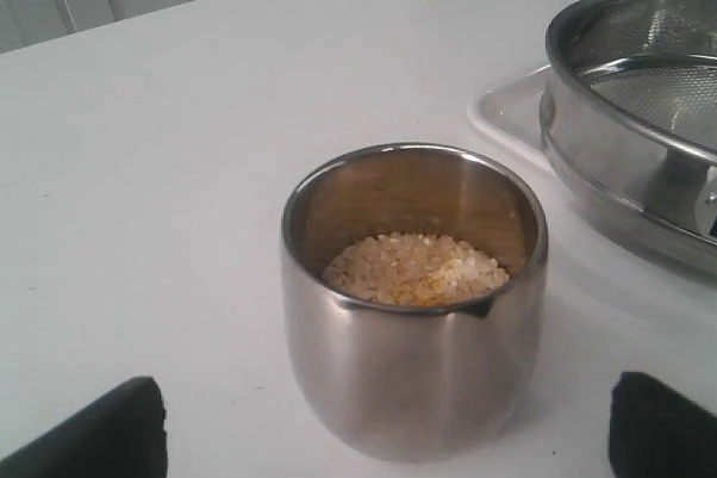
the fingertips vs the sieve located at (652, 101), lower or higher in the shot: Lower.
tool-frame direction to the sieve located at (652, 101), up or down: Up.
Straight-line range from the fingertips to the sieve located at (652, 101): 10.9 inches.
